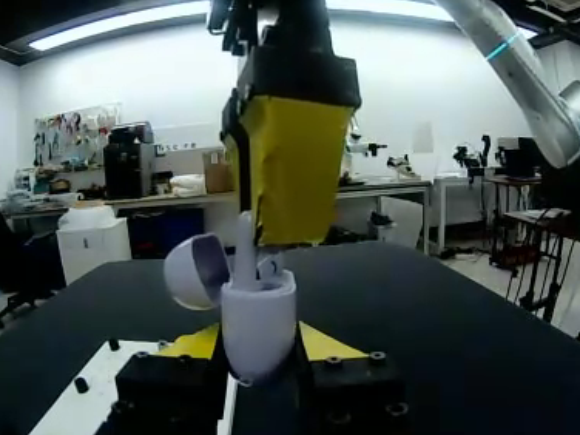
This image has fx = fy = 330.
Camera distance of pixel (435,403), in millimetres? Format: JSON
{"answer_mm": 217}

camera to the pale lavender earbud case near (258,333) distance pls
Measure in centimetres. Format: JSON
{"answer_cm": 8.7}

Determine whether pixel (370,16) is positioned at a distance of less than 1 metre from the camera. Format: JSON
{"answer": false}

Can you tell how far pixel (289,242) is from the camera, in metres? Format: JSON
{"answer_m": 0.086}

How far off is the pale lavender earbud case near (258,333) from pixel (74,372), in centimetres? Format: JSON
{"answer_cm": 30.2}

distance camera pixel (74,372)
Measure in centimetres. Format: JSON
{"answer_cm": 25.7}

